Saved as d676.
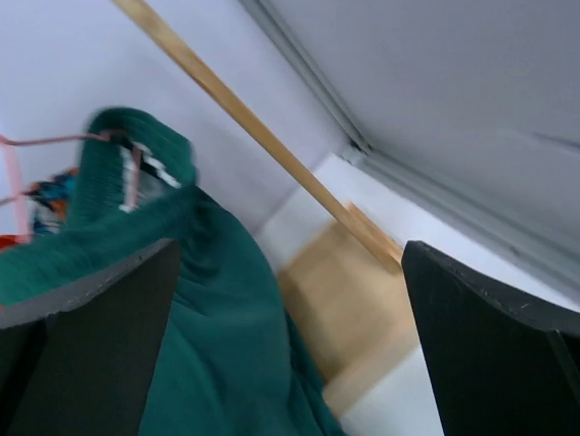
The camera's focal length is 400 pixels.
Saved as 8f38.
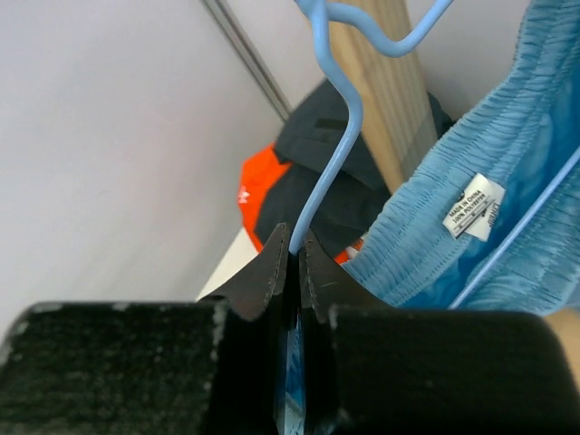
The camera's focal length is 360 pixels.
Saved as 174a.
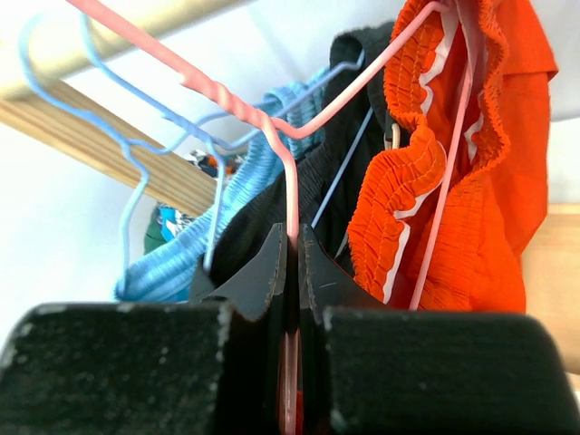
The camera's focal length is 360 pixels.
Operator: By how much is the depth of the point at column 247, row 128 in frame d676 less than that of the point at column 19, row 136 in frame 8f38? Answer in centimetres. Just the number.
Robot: 13.8
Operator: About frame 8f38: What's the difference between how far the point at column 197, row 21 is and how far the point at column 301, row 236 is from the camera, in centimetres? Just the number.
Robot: 54.5
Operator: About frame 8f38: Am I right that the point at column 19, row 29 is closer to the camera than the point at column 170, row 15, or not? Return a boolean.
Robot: True
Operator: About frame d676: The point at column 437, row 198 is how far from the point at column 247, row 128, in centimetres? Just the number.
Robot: 39.1
